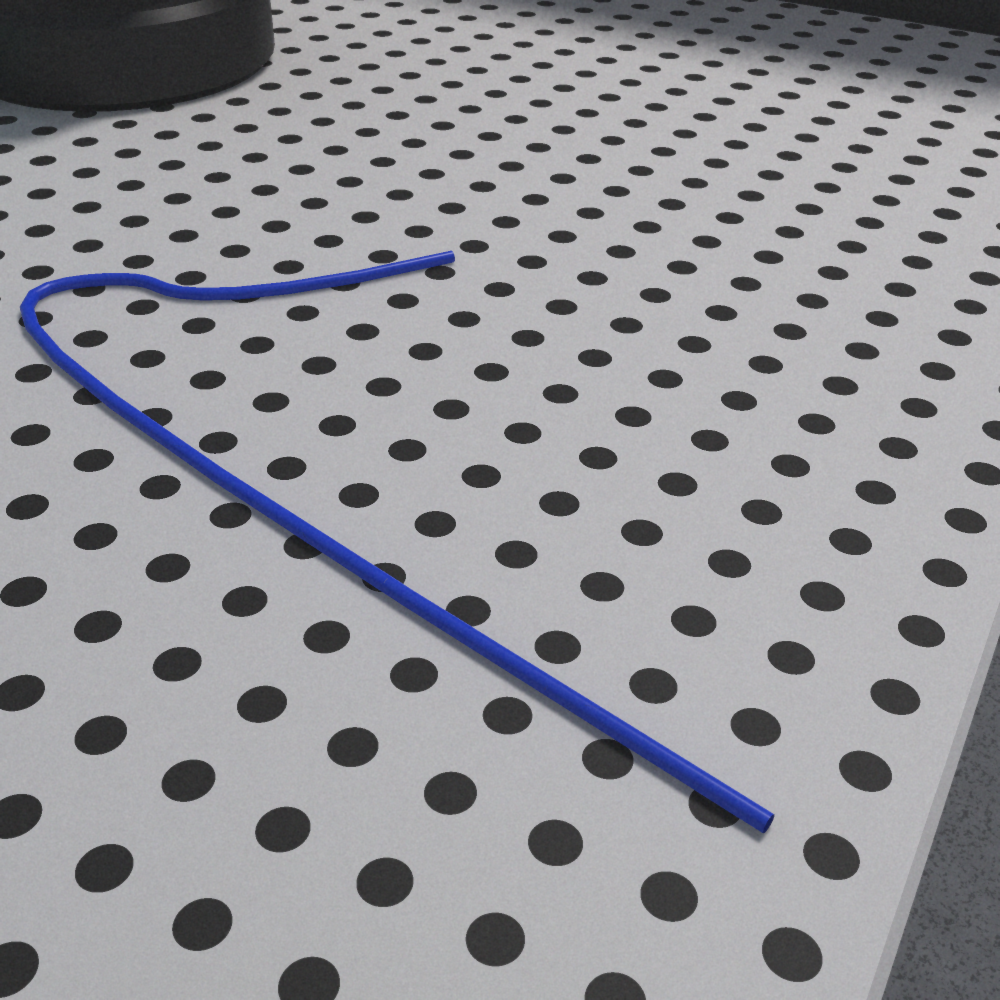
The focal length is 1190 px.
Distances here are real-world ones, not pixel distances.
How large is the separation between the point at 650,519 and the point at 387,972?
4.67 inches

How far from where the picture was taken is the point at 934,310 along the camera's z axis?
33.9cm

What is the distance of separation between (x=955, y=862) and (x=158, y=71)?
3.957ft

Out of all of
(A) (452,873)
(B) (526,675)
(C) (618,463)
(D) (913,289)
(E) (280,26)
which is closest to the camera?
(A) (452,873)

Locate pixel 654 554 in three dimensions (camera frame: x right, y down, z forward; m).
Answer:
(0.033, 0.012, 0.253)

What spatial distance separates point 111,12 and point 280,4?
0.484ft

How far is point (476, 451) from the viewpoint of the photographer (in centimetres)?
28.1

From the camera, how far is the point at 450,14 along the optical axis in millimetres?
554

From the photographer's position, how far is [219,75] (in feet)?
1.51

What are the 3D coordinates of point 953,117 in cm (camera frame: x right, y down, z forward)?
(17.5, -14.7, 46.0)

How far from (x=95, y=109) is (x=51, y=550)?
0.26 m

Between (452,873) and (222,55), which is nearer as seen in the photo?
(452,873)

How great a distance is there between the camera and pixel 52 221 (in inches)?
14.75

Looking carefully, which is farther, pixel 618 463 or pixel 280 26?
pixel 280 26

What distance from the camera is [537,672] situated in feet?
0.72

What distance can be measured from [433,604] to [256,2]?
32.8cm

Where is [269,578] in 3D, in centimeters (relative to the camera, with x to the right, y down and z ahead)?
(-4.7, 1.6, 24.5)

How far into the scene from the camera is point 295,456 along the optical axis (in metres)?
0.28

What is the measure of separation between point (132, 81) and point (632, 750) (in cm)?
34.5

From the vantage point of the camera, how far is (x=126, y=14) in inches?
16.98

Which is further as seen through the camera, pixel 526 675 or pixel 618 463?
pixel 618 463

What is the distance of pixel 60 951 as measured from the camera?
0.18m

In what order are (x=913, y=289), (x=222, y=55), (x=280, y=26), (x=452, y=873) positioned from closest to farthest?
(x=452, y=873) → (x=913, y=289) → (x=222, y=55) → (x=280, y=26)
